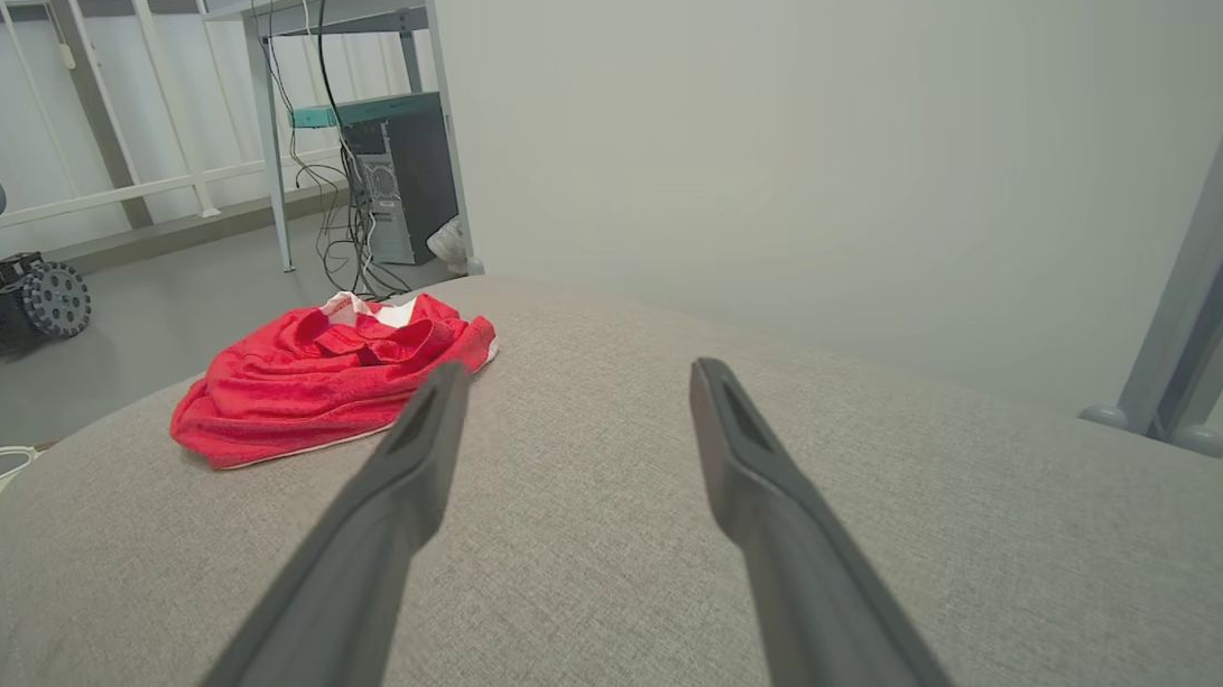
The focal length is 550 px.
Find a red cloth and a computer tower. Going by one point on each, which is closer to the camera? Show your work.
Red cloth: pixel (309, 386), depth ~ 34.5 cm
Computer tower: pixel (395, 139), depth ~ 153.3 cm
Comparison: 34.5 < 153.3
Answer: red cloth
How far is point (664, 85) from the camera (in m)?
0.697
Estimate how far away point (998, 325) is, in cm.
56.4
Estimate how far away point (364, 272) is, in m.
1.746
